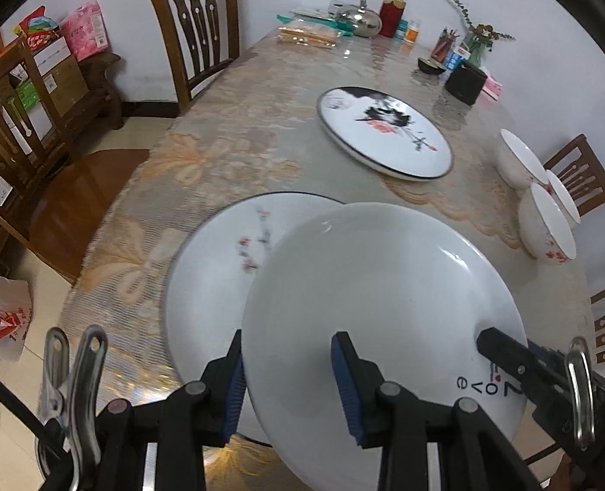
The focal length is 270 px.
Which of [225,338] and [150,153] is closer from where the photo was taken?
[225,338]

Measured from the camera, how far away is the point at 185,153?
0.828 ft

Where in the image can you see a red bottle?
(394, 4)

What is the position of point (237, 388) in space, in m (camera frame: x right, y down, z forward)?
(-0.023, 0.050, 0.081)

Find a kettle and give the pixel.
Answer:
(361, 18)

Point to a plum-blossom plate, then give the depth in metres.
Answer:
(223, 269), 0.183 metres

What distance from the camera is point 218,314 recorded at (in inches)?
6.53

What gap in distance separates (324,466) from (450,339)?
108 mm

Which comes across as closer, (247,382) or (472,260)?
(247,382)

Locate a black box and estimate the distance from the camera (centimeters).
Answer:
(466,82), 47.5 centimeters

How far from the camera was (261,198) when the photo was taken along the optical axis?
0.197m

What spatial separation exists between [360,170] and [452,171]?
161mm

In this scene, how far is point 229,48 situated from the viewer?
0.855 meters

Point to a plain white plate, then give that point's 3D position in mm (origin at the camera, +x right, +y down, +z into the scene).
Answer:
(387,286), at (51, 24, 151)

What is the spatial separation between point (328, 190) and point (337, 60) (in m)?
0.395

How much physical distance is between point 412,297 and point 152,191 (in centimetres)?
23.7

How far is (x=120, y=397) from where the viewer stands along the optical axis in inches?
5.26

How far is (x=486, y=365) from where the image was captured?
0.131 m

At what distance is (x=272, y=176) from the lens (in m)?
0.253

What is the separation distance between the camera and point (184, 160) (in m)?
0.247

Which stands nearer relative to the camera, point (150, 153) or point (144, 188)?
point (144, 188)

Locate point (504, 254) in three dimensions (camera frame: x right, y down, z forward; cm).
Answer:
(26.2, 0.5, 27.2)
